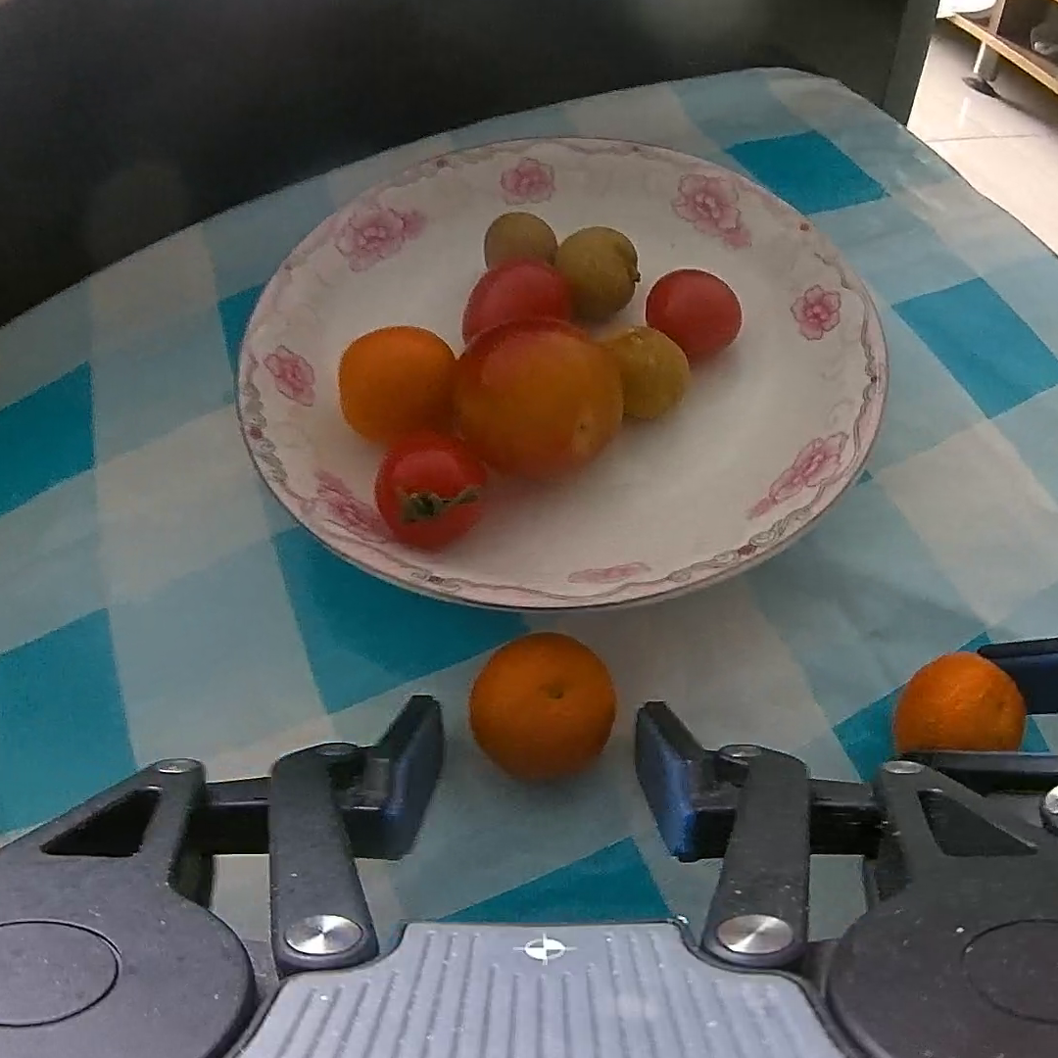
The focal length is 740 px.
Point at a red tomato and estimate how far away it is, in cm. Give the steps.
Location: (428, 477)
Opposite edges: (423, 547), (436, 433)
Size in the image = sqrt((436 - 423)^2 + (547 - 433)^2) = 115 px
Real size ≈ 2.7 cm
Depth = focal length * real size / size in the image = 740 * 2.7 / 115 = 17.4 cm
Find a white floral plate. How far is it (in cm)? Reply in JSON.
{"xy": [695, 495], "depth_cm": 19.5}
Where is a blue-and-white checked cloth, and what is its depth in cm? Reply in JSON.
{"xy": [102, 601], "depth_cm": 19.1}
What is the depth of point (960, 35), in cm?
105.8
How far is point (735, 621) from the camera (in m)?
0.185
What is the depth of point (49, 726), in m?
0.172
